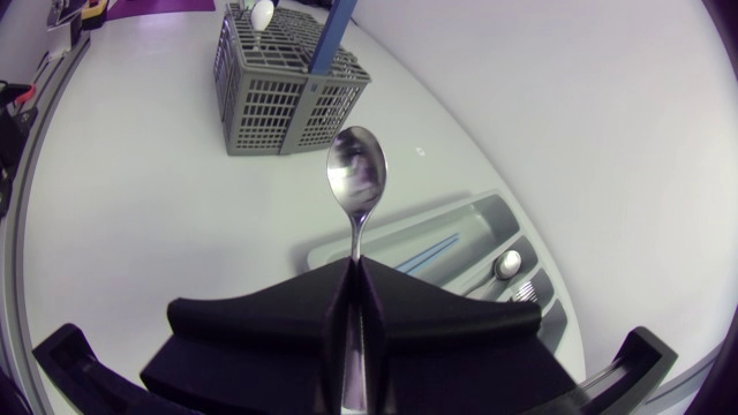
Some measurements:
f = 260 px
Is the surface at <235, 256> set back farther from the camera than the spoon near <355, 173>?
yes
